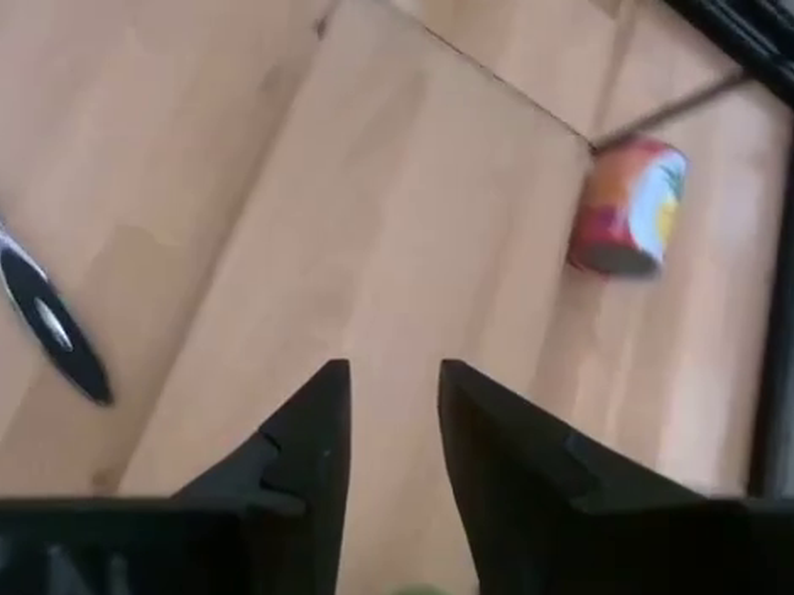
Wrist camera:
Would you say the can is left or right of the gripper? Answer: Right
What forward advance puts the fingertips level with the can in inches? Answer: Approx. 11.0 inches
